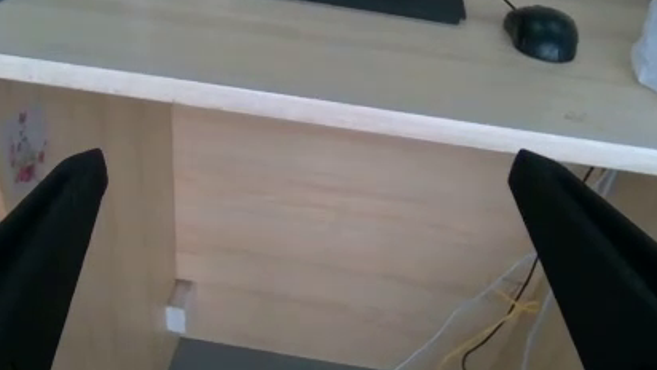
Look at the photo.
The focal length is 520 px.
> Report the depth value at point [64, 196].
10.2 cm.
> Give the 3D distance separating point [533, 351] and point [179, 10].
92.2 cm.
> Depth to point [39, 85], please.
46.1 cm.
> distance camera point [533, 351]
105.0 cm.
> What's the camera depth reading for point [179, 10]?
45.3 cm.
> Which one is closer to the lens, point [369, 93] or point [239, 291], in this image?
Point [369, 93].
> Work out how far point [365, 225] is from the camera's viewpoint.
102.0 cm.
